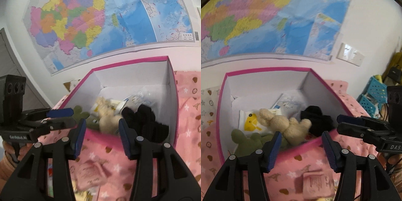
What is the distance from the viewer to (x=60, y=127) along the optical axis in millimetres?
132

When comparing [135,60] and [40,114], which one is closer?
[40,114]

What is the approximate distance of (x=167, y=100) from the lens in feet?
0.730

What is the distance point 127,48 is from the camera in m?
0.276

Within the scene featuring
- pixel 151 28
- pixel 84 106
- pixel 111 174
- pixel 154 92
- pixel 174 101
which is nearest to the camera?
pixel 174 101

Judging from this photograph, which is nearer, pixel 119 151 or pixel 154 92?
pixel 119 151

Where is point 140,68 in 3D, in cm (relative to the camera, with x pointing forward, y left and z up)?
(27.2, -12.5, 10.0)

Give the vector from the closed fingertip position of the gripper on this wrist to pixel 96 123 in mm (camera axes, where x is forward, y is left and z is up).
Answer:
(101, 14, -25)

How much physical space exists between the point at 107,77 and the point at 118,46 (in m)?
0.129

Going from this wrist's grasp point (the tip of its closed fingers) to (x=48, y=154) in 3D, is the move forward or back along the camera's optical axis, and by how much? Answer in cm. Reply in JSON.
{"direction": "back", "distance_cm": 7.0}

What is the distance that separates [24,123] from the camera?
113 millimetres

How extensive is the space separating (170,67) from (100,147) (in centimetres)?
27.0

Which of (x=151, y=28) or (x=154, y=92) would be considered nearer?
(x=151, y=28)

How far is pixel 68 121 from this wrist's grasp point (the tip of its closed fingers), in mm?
54

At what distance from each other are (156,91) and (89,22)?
0.334 m

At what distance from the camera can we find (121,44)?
0.912 ft

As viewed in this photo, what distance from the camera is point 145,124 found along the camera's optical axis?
6.12 inches

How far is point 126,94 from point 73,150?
0.948 feet

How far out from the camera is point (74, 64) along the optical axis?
1.544 ft

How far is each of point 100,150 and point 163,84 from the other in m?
0.281

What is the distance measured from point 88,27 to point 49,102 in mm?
1396

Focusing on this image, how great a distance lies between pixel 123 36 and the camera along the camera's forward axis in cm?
25.2

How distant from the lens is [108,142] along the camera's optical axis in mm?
173

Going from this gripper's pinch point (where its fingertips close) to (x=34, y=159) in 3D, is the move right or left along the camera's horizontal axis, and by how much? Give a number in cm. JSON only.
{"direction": "left", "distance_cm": 5.2}

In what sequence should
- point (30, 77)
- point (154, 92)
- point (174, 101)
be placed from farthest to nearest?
1. point (30, 77)
2. point (154, 92)
3. point (174, 101)

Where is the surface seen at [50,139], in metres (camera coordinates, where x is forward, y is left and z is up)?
(0.340, 0.210, -0.164)

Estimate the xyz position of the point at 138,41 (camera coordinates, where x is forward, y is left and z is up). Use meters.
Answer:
(0.238, -0.117, 0.183)
